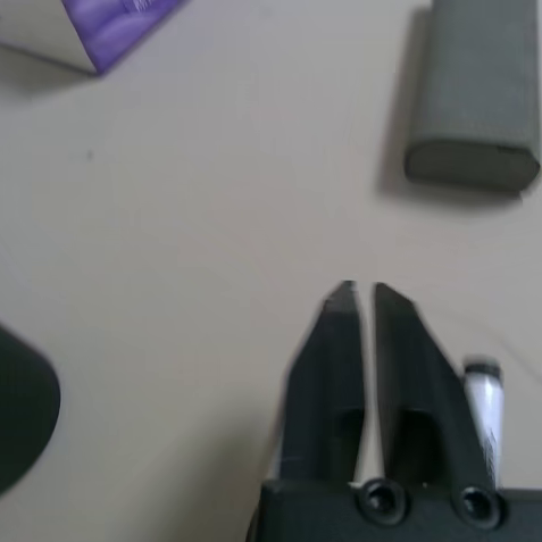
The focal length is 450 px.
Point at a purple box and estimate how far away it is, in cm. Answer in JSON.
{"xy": [84, 34], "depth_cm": 25.2}
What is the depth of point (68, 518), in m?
0.16
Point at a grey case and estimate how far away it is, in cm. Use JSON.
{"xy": [475, 125], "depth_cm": 21.1}
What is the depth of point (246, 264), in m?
0.21
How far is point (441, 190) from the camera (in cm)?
23.1
